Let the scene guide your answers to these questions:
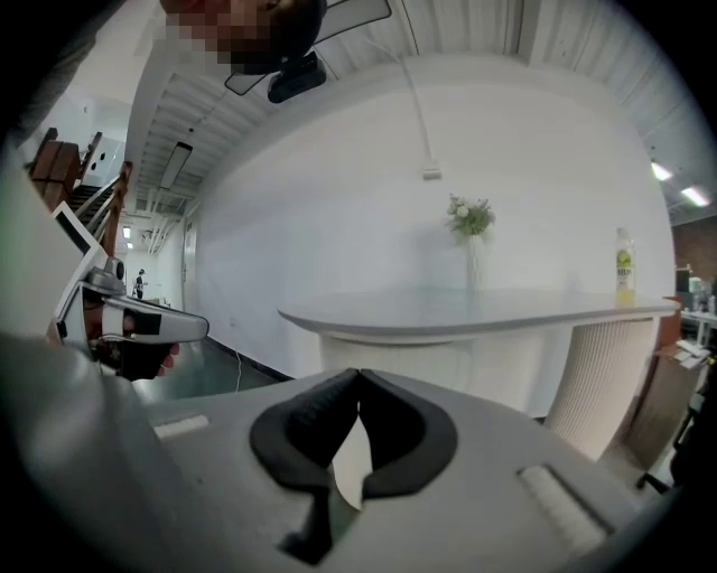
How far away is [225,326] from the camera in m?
1.512

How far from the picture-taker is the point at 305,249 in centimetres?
100.4

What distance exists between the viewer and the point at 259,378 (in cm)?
118.2

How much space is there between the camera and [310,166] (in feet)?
3.209

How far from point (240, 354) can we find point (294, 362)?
79.1cm

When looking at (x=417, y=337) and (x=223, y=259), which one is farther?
(x=223, y=259)

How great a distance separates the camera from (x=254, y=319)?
126.1cm

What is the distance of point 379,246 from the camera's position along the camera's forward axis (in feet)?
2.667

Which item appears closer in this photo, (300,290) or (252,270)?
(300,290)

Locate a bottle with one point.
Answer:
(624,262)

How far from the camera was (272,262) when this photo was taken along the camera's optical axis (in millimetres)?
1133

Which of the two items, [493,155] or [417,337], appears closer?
[417,337]

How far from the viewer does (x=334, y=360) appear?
30.1cm

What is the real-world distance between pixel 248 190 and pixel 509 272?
6.548 ft

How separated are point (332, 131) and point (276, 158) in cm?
55.7

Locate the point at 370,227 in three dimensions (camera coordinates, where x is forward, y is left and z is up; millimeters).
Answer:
(827, -54, 296)

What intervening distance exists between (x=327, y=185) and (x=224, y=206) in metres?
1.468

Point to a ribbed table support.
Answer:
(605,368)

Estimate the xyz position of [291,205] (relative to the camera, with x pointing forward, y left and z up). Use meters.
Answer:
(1.048, 0.461, 0.554)
